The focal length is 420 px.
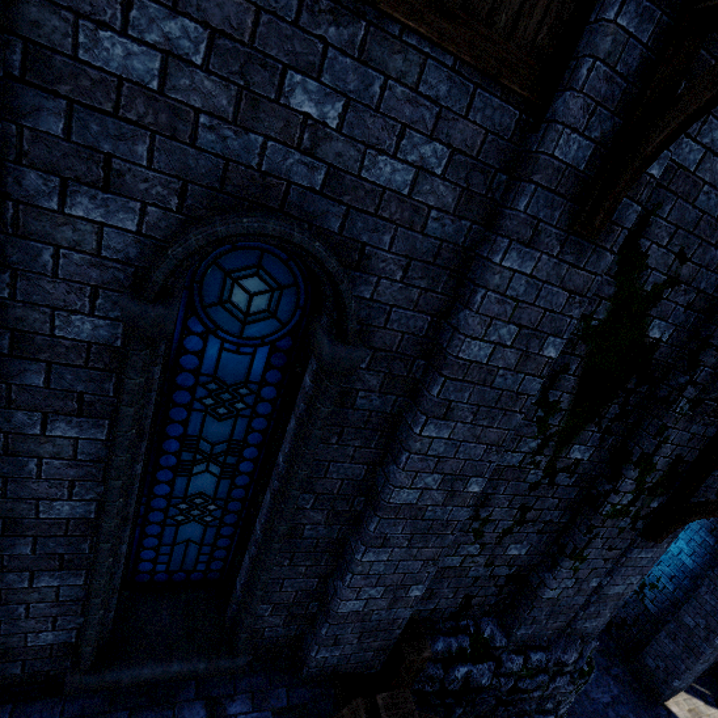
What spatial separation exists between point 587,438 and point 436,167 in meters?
3.46

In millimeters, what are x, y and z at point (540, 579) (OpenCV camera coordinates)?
(2413, 2928, 5408)

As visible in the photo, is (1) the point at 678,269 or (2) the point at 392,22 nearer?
(2) the point at 392,22

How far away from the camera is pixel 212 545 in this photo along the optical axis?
4383 millimetres

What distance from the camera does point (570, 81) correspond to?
2565 mm

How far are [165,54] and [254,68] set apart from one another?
1.42 ft

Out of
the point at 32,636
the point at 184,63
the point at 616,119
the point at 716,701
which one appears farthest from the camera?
the point at 716,701

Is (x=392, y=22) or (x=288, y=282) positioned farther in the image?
(x=288, y=282)

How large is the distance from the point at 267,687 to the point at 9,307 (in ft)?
14.6

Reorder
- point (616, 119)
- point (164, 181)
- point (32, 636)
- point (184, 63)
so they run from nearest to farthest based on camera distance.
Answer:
point (184, 63), point (164, 181), point (616, 119), point (32, 636)

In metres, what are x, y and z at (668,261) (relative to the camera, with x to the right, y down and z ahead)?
(2.84, -0.89, 3.71)

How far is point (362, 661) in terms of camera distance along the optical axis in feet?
15.8

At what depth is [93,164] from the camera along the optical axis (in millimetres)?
2326

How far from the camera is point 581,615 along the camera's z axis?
5.96 metres

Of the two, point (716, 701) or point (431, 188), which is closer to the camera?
point (431, 188)

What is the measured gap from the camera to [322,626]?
438 centimetres

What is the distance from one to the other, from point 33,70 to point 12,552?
325cm

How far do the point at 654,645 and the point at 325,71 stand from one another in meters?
13.0

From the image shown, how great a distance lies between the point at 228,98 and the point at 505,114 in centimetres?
174

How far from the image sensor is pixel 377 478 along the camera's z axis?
12.8 ft

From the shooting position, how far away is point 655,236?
3.54 m

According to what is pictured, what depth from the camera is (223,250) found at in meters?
3.12

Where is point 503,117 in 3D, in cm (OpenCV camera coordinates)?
(97, -160, 276)
